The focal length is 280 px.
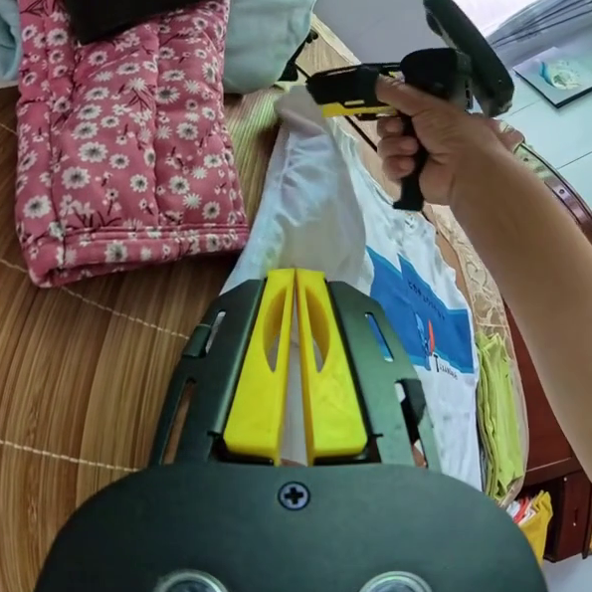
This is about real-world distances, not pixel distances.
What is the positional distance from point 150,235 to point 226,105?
0.737 feet

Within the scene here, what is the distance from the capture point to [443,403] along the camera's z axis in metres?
0.420

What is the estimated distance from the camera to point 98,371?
4.74 inches

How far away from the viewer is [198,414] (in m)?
0.067

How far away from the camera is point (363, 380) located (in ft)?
0.252

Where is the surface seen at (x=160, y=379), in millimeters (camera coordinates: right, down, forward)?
(-76, 48, 144)

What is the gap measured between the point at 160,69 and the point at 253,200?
137mm

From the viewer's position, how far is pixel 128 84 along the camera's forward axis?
115 millimetres

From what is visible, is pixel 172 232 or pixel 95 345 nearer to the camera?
pixel 95 345

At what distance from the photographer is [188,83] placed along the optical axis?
0.463ft

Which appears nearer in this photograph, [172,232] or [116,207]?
[116,207]

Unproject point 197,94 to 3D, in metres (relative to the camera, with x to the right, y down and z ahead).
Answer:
(-0.065, -0.131, 0.148)

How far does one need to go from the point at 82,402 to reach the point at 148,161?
131mm

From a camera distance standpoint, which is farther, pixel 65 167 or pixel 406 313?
pixel 406 313

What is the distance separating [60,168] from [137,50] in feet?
0.309

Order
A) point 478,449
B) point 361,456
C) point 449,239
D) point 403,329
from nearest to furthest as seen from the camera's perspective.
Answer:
point 361,456 → point 403,329 → point 478,449 → point 449,239

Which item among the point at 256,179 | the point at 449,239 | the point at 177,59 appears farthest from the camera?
the point at 449,239

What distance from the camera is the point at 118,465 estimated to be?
0.363ft

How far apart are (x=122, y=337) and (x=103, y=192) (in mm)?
76

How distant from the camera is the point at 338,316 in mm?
100

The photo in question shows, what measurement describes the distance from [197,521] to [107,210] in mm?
133

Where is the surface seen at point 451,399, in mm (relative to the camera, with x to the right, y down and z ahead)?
(287, 195, 459)

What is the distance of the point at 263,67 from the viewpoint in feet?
0.884
